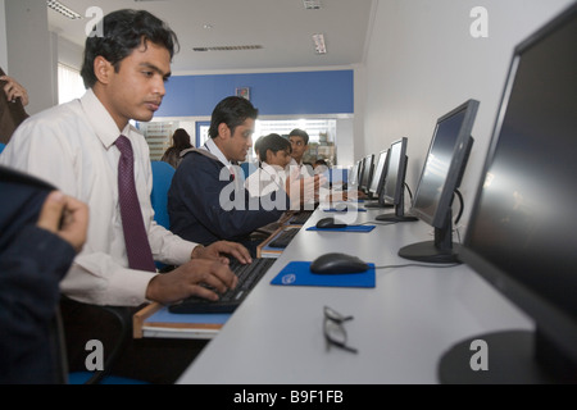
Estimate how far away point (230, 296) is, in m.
0.91
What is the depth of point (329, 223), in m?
1.86
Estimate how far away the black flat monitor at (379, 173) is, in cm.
255.8
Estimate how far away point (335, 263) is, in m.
1.02
